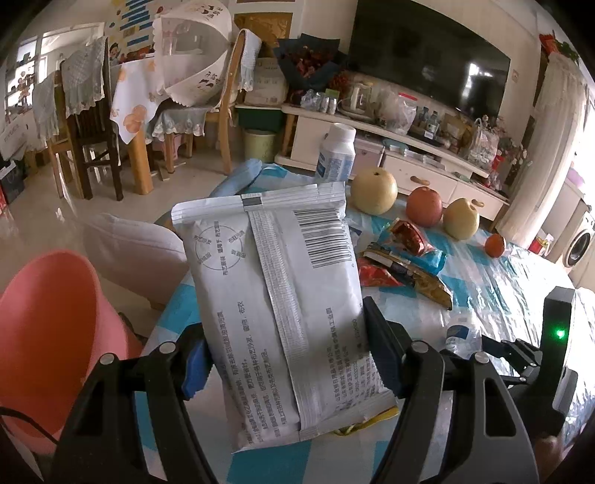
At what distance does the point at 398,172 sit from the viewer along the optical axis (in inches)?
49.25

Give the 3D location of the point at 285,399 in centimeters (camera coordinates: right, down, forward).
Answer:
(-0.4, 6.6, 8.0)

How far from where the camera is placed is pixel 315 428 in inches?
3.23

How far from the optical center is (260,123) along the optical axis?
128.5cm

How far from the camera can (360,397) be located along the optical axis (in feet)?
0.295

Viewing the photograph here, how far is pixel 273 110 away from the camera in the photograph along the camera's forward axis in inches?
47.63

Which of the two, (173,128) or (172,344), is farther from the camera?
(173,128)

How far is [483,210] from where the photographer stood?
126.5 centimetres

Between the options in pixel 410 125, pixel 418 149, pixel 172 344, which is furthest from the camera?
pixel 418 149

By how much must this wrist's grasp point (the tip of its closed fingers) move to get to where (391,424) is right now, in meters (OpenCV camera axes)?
(0.085, 0.123, 0.008)

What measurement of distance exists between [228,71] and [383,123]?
0.913 meters

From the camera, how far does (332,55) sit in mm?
1015

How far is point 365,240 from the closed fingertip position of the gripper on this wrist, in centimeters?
19.7

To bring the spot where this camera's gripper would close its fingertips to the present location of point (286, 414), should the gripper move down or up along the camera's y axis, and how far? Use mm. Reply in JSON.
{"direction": "down", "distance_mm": 39}

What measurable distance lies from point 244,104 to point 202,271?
1.481 metres

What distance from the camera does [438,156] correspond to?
1194 mm

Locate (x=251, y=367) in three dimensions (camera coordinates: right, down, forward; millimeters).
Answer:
(-17, 50, 81)

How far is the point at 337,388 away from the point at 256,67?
1.580 m

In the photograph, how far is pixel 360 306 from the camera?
0.332 feet

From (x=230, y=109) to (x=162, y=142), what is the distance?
1.660 ft

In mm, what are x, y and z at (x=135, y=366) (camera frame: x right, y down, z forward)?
(-61, 48, 63)

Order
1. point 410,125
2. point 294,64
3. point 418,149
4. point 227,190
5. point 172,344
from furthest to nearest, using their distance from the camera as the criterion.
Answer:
point 418,149 > point 410,125 > point 294,64 > point 227,190 > point 172,344

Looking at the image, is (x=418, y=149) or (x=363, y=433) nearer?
(x=363, y=433)

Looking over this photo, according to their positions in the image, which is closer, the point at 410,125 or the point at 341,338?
the point at 341,338

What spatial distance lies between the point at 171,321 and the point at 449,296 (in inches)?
12.74

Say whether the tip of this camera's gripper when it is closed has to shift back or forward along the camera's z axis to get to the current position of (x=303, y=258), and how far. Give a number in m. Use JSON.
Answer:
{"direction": "back", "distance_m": 0.031}

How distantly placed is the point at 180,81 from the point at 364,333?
1260 mm
